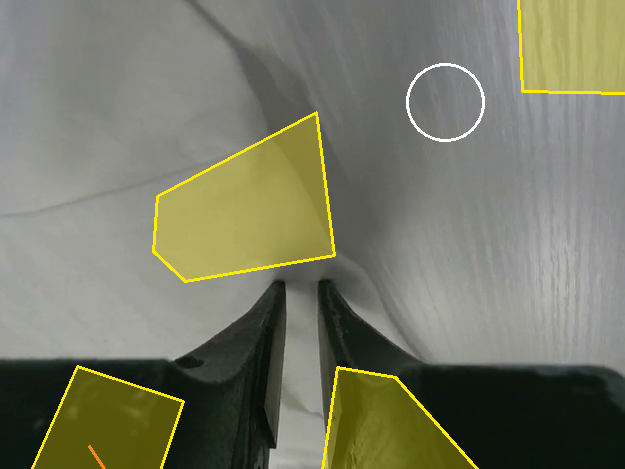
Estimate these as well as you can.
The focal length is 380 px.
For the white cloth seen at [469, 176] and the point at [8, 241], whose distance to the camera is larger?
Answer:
the point at [8, 241]
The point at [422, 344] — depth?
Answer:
approximately 16.0 centimeters
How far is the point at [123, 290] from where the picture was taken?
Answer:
approximately 18.2 centimeters
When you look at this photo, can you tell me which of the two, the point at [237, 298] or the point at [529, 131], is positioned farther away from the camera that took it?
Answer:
the point at [237, 298]
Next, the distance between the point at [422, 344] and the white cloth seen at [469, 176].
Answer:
approximately 8.3 centimeters
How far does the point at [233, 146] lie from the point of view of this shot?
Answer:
approximately 11.1 centimeters
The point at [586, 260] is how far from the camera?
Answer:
approximately 11.4 centimeters
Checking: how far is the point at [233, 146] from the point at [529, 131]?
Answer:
approximately 7.8 centimeters
